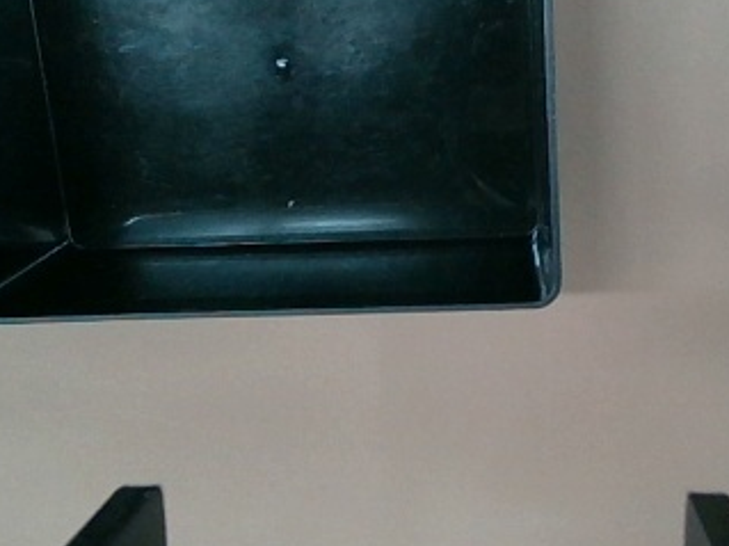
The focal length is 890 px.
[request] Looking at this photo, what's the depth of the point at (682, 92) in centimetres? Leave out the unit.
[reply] 50.1
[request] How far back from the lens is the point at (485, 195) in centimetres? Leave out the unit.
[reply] 53.6
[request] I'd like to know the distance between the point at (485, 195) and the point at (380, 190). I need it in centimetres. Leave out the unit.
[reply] 6.5
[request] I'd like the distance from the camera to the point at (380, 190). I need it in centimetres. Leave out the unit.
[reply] 54.9
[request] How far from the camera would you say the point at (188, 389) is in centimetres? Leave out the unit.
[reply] 62.0
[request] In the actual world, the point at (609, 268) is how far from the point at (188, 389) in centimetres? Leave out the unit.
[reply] 29.0
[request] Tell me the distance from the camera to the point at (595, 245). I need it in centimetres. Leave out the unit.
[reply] 54.0
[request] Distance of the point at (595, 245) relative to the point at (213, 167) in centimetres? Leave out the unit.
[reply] 24.2
